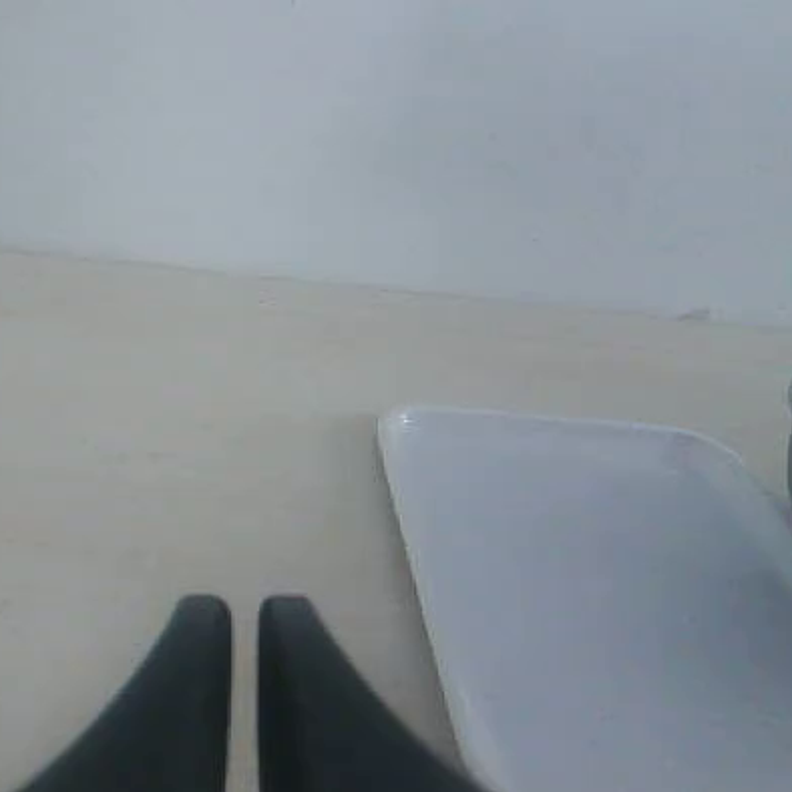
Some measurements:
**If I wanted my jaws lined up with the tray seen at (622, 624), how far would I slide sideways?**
5.8 in to the right

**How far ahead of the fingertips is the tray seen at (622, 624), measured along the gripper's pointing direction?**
10.0 in

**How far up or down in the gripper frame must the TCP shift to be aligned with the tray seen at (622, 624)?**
5.6 in down

